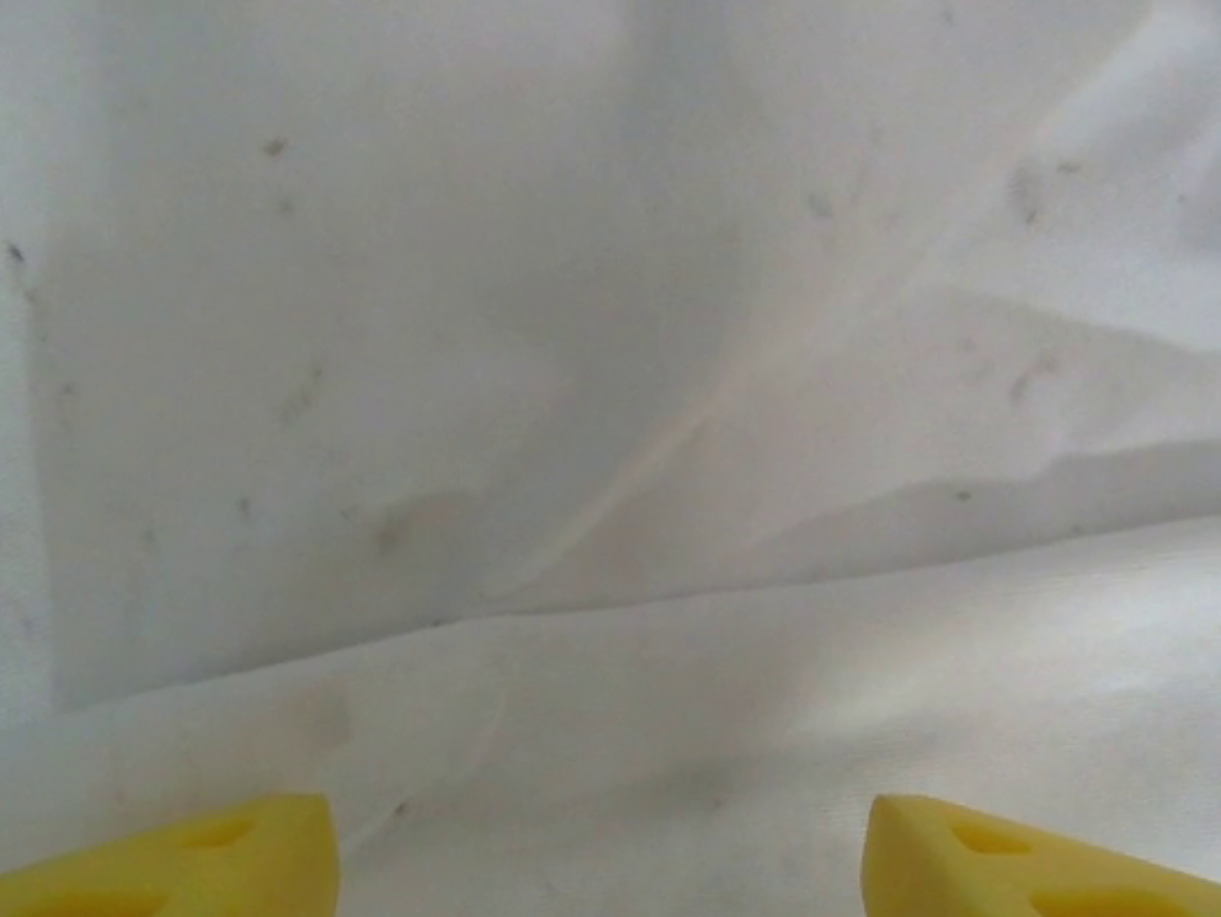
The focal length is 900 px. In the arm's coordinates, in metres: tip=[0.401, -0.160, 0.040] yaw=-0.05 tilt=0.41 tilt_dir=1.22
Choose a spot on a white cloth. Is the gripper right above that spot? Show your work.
White cloth: at (314, 312)
Where the gripper would land: (578, 774)
Offset right in the picture ≈ -0.031 m
Offset up in the picture ≈ 0.057 m
Picture right, in the arm's axes = (cos(yaw), sin(yaw)) = (cos(-0.05), sin(-0.05)) = (0.999, -0.050)
Picture up, in the arm's axes = (-sin(yaw), cos(yaw)) = (0.050, 0.999)
Move = offset right * picture right + offset up * picture up = -0.031 * (0.999, -0.050) + 0.057 * (0.050, 0.999) = (-0.028, 0.058) m
New position = tip + move = (0.401, -0.160) + (-0.028, 0.058) = (0.373, -0.102) m
Distance to move = sqrt((-0.028)^2 + 0.058^2) = 0.064 m
Lined up (within 0.02 m)? 0.064 >= 0.02, so no
